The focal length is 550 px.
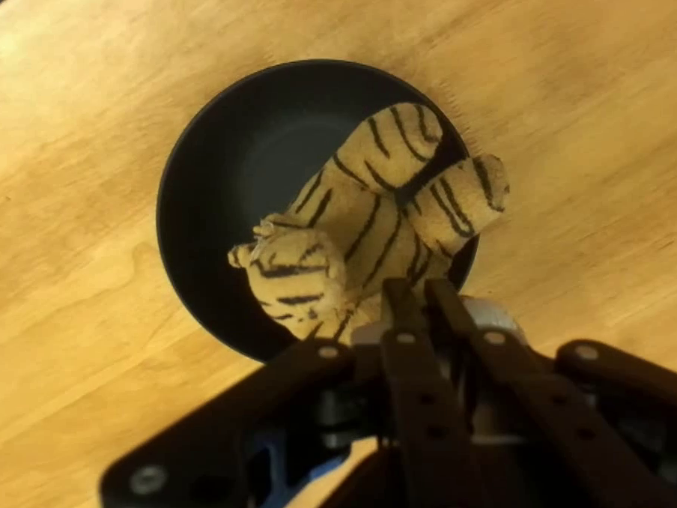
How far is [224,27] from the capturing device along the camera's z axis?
317 millimetres

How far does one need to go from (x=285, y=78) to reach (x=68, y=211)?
0.177 m

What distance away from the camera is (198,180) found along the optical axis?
1.014 feet

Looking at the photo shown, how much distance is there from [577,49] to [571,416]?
29.7cm

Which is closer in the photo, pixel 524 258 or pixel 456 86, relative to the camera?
pixel 456 86

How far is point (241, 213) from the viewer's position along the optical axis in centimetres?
34.6

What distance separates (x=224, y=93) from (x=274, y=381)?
0.191m

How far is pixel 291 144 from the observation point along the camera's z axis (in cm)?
33.5

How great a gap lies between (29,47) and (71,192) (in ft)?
0.286

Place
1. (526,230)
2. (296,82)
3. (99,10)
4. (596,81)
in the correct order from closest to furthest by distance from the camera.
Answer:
(296,82), (99,10), (596,81), (526,230)

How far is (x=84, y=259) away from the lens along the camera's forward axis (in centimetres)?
36.1

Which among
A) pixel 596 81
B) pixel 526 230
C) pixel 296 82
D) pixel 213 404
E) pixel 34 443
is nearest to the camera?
pixel 213 404

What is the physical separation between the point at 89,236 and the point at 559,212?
1.010 ft

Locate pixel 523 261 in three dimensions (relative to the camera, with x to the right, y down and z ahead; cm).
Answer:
(12.4, 0.5, 37.5)

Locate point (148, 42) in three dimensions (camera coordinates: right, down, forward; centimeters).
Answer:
(-11.1, -12.4, 31.7)

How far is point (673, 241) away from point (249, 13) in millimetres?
308

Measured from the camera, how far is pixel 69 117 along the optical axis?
32.9 centimetres

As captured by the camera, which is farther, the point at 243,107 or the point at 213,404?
the point at 243,107

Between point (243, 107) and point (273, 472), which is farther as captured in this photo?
point (243, 107)

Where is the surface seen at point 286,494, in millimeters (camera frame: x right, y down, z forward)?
(-11, 48, 110)

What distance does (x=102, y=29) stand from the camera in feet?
1.030

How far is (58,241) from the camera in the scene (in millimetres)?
356

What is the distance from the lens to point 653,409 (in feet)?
0.352
